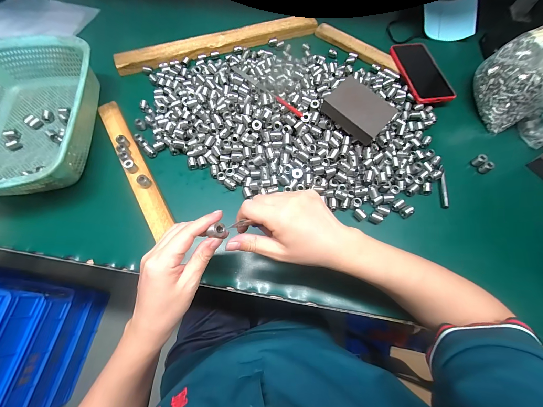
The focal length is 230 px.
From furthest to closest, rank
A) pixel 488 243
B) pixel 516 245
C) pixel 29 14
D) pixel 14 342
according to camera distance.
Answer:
pixel 14 342 > pixel 29 14 > pixel 488 243 > pixel 516 245

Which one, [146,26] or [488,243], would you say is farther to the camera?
[146,26]

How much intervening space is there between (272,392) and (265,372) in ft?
0.066

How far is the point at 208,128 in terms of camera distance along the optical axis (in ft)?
1.331

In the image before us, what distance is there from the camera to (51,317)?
741 mm

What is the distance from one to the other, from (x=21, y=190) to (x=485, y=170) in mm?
760

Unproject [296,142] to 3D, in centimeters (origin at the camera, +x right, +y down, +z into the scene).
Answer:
(4.2, -10.4, 39.0)

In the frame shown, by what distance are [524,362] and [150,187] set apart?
1.549ft

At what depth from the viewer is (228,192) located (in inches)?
15.34

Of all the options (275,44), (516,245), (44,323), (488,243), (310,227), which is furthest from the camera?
(44,323)

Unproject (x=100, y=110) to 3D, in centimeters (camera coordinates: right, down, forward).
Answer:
(-32.4, -17.7, 43.7)

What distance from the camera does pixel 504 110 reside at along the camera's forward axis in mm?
416

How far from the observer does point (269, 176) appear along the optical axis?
1.264ft

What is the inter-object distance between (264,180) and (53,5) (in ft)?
2.453

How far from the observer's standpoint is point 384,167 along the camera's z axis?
384 millimetres

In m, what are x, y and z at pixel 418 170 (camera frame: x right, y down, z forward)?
(0.252, -0.056, 0.394)

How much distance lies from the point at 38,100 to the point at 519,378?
30.78 inches

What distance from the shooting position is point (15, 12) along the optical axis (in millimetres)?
576

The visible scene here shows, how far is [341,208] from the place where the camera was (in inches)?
14.59

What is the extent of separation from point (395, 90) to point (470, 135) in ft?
0.604

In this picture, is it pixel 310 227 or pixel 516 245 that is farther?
pixel 516 245

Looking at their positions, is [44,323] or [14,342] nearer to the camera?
[14,342]

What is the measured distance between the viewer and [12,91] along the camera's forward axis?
447 millimetres
